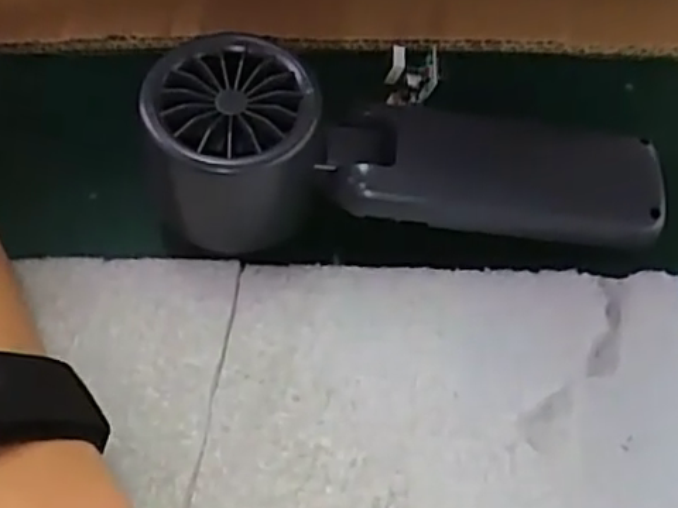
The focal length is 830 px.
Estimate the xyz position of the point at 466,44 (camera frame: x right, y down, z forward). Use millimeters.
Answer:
(49, -80, 318)

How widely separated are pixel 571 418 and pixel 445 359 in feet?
0.130

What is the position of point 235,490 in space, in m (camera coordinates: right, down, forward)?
(-0.029, 0.067, 0.235)

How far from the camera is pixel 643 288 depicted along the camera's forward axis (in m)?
0.258

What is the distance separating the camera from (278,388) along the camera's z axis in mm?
249

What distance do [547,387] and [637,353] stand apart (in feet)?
0.098

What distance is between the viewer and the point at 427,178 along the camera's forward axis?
26.4 centimetres

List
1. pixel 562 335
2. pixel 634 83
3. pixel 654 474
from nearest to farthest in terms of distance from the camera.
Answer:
1. pixel 654 474
2. pixel 562 335
3. pixel 634 83

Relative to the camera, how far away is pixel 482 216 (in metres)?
0.265

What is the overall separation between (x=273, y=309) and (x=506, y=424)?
0.262 ft

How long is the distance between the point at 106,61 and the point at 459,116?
0.491ft

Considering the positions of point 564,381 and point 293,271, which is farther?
point 293,271

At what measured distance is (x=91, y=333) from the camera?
260mm

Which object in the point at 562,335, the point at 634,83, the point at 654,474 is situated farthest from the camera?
the point at 634,83

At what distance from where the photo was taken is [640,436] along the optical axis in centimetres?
23.3

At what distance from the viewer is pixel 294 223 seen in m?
0.270

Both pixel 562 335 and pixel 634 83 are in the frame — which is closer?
pixel 562 335

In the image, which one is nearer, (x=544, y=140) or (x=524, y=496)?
(x=524, y=496)

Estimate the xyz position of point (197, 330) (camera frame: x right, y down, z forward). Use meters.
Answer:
(-0.044, 0.024, 0.259)

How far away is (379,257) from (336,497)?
77 millimetres

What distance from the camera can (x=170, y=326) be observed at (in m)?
0.260

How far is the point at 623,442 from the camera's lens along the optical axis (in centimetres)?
23.3
